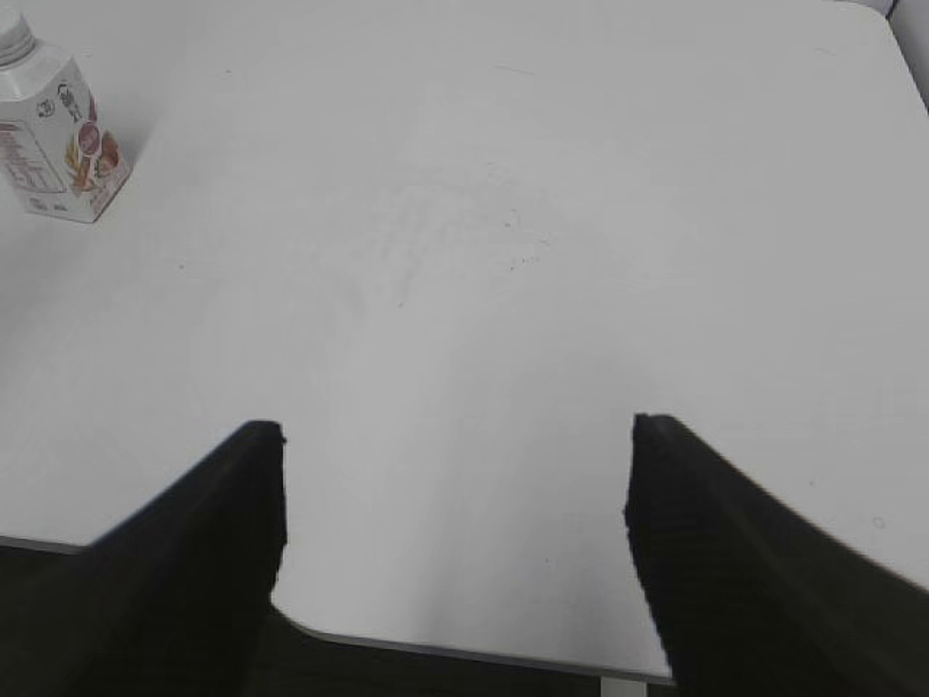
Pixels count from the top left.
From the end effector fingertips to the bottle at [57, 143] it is 38.6 cm.
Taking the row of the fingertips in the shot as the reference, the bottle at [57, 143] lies above it.
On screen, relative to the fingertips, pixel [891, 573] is lower.
